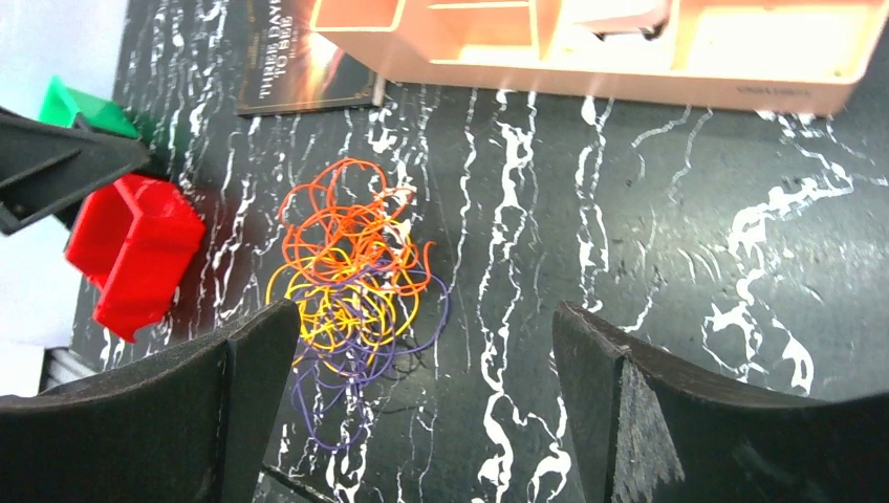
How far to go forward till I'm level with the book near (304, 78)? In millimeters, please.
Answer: around 349 mm
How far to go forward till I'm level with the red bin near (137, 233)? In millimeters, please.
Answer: around 240 mm
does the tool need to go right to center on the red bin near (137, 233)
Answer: no
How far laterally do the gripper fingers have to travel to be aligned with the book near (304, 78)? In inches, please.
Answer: left: 5.1 in
